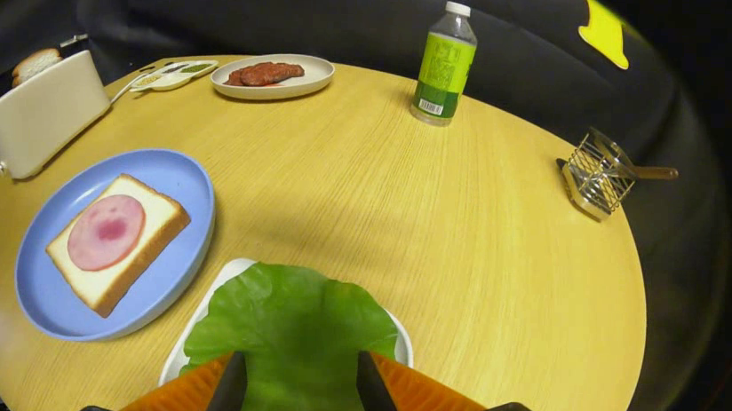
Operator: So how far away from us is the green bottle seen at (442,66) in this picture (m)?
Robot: approx. 0.312 meters
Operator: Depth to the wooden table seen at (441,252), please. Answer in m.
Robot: approx. 0.234 meters
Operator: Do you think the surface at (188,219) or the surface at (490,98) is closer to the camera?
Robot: the surface at (188,219)
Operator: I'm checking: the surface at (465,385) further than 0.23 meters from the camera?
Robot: nope
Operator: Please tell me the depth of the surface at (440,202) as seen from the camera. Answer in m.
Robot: approx. 0.277 meters
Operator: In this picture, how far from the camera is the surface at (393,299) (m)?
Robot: approx. 0.197 meters
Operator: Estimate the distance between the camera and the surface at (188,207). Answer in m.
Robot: approx. 0.215 meters
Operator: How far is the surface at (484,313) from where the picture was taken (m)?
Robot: approx. 0.198 meters
